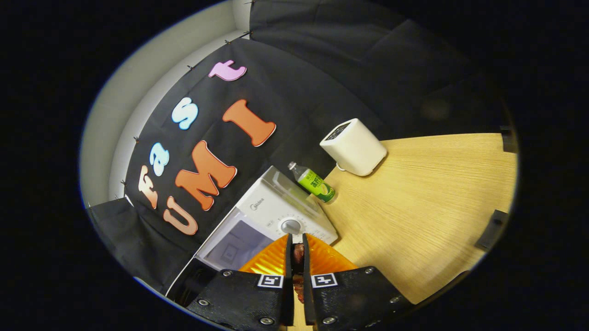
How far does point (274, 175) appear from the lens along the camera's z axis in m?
0.367

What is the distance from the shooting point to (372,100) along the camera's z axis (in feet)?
2.039

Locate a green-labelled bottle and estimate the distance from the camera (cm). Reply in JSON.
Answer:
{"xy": [314, 182], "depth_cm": 45.7}

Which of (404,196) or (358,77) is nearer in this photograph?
(404,196)

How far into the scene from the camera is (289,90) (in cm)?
67.3

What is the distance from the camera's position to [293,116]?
68.7 centimetres

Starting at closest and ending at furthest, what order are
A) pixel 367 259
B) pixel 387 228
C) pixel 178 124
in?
pixel 367 259
pixel 387 228
pixel 178 124

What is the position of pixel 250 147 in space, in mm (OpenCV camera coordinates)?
(-225, -117, 683)

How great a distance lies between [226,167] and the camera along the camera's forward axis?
2.230 ft

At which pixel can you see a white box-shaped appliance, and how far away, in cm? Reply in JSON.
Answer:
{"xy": [354, 145], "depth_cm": 35.4}

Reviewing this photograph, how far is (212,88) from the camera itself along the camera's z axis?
25.12 inches

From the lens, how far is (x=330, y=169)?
71.9cm

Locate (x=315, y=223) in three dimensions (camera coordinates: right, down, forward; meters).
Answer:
(0.039, 0.122, 0.270)

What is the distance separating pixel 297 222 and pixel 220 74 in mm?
976

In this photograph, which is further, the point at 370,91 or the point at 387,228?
the point at 370,91

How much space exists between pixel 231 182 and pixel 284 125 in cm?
41.7

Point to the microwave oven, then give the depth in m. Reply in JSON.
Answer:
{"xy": [271, 220], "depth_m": 0.256}

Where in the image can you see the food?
(299, 253)

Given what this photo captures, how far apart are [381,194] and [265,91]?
29.29 inches

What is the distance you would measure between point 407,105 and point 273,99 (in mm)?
676

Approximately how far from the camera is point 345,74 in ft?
1.941
